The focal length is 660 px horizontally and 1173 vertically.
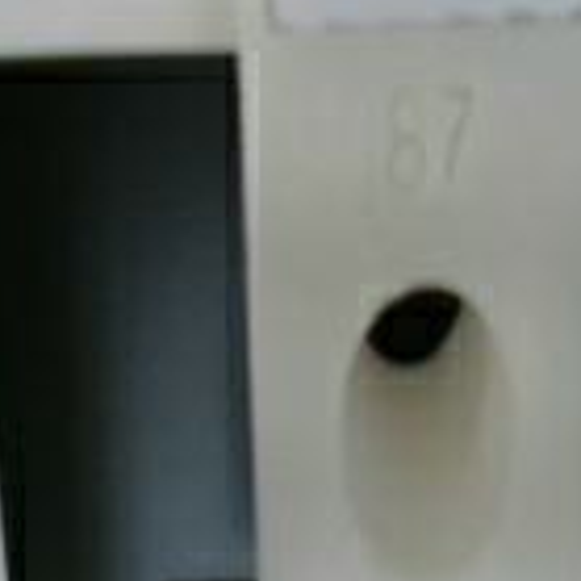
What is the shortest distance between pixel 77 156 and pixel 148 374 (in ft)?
0.060

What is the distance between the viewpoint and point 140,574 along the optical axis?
97 mm

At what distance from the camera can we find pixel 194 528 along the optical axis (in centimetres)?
9.5

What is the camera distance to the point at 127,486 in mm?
95

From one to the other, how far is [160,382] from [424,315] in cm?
3.6

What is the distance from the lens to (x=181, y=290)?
90mm

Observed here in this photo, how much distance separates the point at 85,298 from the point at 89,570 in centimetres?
2.3

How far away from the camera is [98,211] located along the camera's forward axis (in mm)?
89

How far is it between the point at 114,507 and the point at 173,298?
20 mm

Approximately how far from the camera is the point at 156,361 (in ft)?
0.301

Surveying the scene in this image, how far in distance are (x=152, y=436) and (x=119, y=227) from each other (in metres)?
0.017

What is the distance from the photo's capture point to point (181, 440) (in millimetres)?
93

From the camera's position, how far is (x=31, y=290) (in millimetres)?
92

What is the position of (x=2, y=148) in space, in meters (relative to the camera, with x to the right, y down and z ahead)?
(-0.036, -0.010, 0.089)

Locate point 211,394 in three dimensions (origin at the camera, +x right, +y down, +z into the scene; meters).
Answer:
(-0.011, 0.008, 0.091)

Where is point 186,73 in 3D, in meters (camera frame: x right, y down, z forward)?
(-0.013, -0.015, 0.085)

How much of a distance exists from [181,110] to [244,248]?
0.49 inches

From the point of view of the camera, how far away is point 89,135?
0.287 feet
